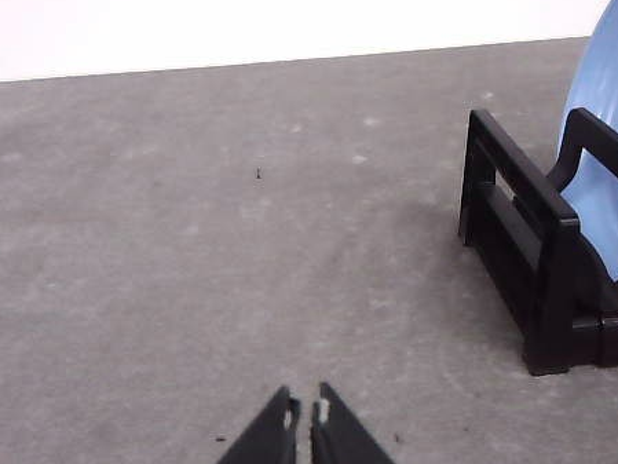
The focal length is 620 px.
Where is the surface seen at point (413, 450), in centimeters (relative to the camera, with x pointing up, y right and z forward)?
(-8.7, 4.2, 24.7)

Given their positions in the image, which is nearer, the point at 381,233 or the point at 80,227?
the point at 381,233

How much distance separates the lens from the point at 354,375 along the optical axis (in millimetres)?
285

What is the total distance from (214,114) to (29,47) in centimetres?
26.5

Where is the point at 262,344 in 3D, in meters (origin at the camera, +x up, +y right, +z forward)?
(-0.056, -0.023, 0.306)

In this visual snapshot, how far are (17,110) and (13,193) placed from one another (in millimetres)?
202

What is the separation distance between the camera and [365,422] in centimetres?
26.1

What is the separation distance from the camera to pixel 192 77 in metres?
0.682

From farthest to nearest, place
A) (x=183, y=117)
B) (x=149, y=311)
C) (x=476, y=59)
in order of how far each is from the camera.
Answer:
(x=476, y=59), (x=183, y=117), (x=149, y=311)

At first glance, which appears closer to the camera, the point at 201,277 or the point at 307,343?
the point at 307,343

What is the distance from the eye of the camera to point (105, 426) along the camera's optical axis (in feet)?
0.880

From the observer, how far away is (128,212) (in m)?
0.432

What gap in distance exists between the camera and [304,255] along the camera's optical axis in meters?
0.371

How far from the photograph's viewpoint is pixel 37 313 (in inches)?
13.39

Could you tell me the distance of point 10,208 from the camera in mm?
448

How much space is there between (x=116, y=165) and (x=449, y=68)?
351 millimetres

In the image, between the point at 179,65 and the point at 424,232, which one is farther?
the point at 179,65

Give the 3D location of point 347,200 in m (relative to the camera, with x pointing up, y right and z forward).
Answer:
(0.022, 0.026, 0.426)

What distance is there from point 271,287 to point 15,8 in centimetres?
51.7

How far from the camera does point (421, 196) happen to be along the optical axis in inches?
16.70

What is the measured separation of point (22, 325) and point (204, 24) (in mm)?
453

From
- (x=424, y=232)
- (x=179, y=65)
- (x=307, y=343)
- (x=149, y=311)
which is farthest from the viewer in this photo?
(x=179, y=65)

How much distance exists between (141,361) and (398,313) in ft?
0.429
